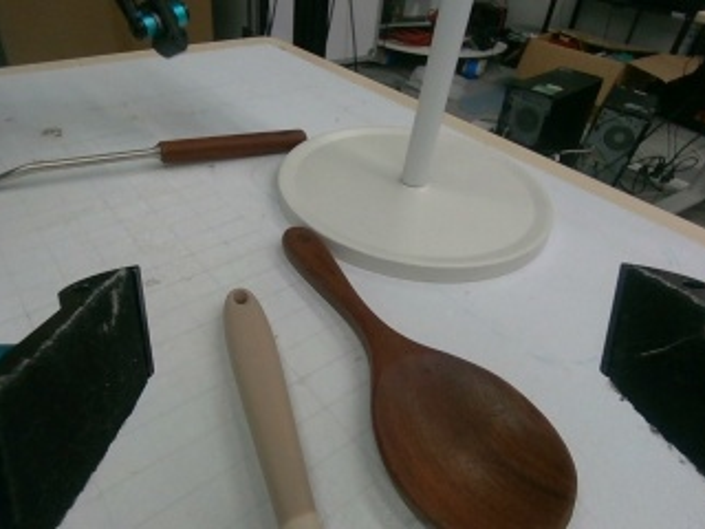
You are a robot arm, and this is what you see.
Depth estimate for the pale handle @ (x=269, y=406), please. In camera coordinates, the pale handle @ (x=269, y=406) has a depth of 198 millimeters.
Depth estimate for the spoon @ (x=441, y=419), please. In camera coordinates, the spoon @ (x=441, y=419) has a depth of 204 millimeters.
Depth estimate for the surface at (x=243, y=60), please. In camera coordinates, the surface at (x=243, y=60) has a depth of 617 millimeters.
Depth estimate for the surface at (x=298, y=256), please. In camera coordinates, the surface at (x=298, y=256) has a depth of 287 millimeters.
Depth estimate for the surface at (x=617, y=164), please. In camera coordinates, the surface at (x=617, y=164) has a depth of 1565 millimeters.
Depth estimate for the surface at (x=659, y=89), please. In camera coordinates, the surface at (x=659, y=89) has a depth of 2074 millimeters.
